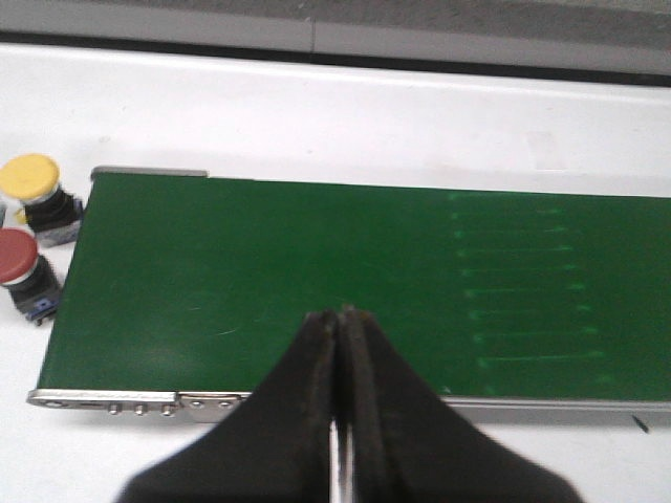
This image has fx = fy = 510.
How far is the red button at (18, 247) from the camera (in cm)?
32.6
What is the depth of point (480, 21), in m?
0.482
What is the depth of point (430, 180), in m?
0.463
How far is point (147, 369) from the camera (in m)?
0.290
